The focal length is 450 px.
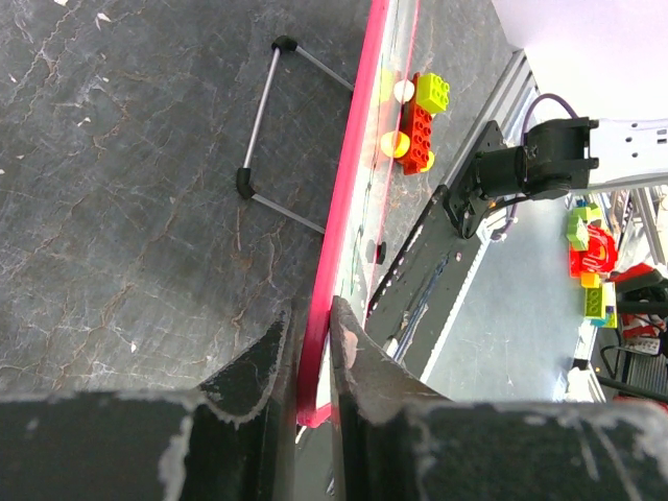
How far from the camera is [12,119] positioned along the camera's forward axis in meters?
0.254

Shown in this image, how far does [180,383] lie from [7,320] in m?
0.117

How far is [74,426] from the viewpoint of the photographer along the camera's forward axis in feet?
0.109

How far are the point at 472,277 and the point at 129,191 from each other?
45.9cm

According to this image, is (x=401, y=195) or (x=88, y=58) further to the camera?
(x=401, y=195)

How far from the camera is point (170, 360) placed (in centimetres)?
31.4

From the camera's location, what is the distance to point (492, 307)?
2.132 feet

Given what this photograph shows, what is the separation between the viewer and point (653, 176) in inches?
19.36

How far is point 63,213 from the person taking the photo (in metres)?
0.270

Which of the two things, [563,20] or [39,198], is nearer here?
[39,198]

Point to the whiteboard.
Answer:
[354, 158]

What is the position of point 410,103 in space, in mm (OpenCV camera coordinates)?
(84, -161, 499)

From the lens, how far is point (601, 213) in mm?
966

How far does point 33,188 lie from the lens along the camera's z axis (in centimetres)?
26.0

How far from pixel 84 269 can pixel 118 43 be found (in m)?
0.155

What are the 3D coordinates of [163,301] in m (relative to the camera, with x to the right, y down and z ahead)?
(-0.120, 0.036, 0.313)

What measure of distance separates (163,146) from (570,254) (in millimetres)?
823

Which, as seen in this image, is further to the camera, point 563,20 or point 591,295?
point 591,295
